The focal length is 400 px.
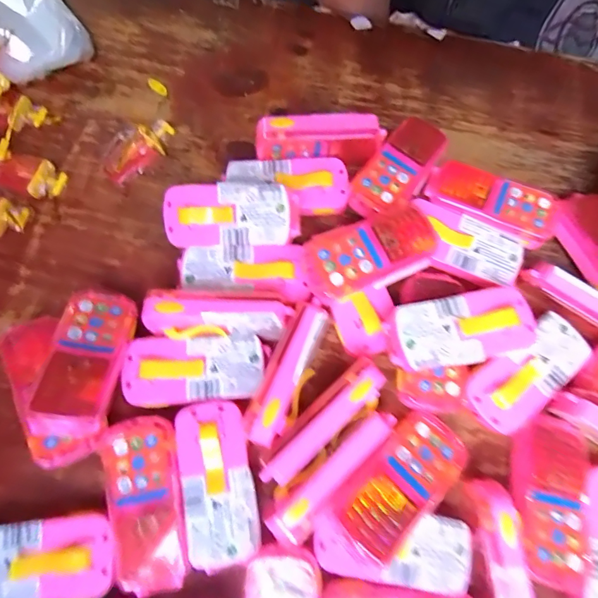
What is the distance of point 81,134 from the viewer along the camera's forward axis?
35.3 centimetres

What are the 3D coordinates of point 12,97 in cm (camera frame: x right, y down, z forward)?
(-24.0, -17.0, 33.6)

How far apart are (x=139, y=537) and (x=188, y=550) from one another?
0.104ft

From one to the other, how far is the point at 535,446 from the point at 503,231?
6.34 inches

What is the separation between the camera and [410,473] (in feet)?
0.836

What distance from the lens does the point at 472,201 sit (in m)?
0.317

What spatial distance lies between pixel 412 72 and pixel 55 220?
0.345 meters

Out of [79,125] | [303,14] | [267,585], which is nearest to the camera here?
[267,585]

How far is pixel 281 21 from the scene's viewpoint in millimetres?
397

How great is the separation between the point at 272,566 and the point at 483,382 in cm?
18.3

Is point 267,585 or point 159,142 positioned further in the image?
point 159,142

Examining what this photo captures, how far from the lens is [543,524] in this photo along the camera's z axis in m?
0.253

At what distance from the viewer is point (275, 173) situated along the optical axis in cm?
32.3

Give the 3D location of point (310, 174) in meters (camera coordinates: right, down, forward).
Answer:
(0.009, -0.101, 0.324)

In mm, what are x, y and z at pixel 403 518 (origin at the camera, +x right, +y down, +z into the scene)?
(63, 132, 241)

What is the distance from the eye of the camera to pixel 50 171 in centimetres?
32.6

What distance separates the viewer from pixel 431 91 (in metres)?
0.371

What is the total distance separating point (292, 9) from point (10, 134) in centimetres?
28.7

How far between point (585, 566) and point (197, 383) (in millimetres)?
271

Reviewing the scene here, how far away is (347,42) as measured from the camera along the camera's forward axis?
0.390 m

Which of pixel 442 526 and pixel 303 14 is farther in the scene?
pixel 303 14

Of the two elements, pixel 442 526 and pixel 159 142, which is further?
pixel 159 142

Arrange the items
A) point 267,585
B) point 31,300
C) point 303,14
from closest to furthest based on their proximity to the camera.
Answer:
1. point 267,585
2. point 31,300
3. point 303,14
